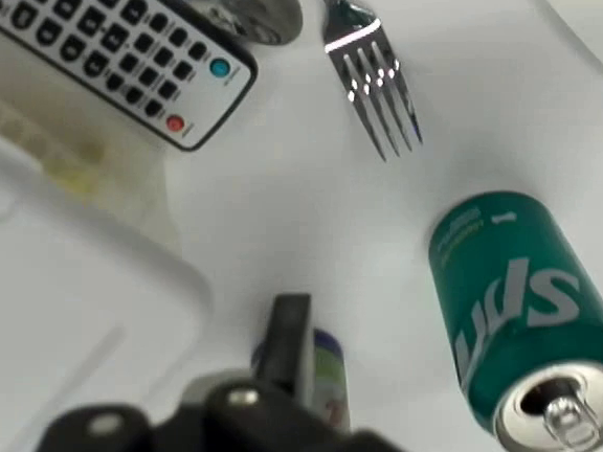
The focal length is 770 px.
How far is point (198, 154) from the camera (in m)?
0.338
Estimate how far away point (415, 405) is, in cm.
44.0
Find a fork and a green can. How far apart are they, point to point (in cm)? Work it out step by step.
Fork: at (359, 49), depth ≈ 31.6 cm
Green can: at (545, 366), depth ≈ 27.2 cm
Gap in the image plane ≈ 14.0 cm
Depth gap = 31.6 − 27.2 = 4.4 cm
Total distance = √(gap in the image plane² + depth gap²) = √(14.0² + 4.4²) = 14.7 cm
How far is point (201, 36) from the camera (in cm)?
29.1
